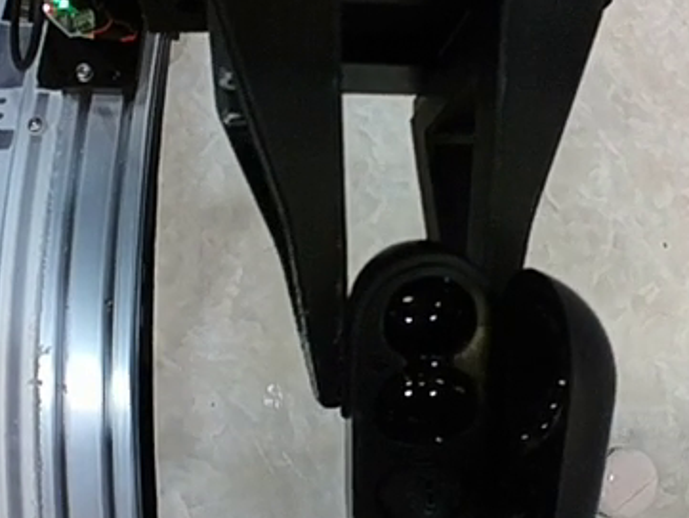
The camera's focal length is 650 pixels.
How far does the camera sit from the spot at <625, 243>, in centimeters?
Its depth is about 44.3 centimeters.
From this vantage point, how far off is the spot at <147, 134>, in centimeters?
Around 40.3 centimeters.
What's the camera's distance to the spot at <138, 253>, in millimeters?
It's roughly 387 millimeters from the lens.
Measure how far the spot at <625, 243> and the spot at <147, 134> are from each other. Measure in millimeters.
340 millimeters
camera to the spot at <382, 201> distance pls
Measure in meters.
0.418 meters.
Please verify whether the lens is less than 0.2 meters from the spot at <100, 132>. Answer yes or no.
No
